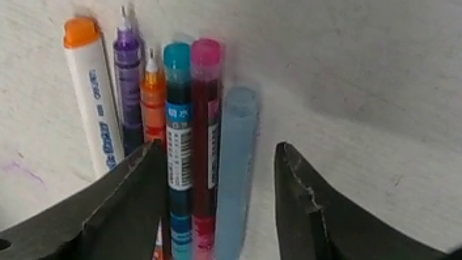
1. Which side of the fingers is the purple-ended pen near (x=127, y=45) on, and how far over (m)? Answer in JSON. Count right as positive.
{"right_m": -0.032}
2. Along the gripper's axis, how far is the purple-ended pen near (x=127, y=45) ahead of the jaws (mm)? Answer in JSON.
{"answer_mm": 41}
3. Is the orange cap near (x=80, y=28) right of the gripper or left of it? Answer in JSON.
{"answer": "left"}
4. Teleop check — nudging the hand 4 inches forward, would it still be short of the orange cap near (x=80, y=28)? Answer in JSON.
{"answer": false}
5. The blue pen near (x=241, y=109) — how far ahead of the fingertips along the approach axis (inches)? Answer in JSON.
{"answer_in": 0.8}
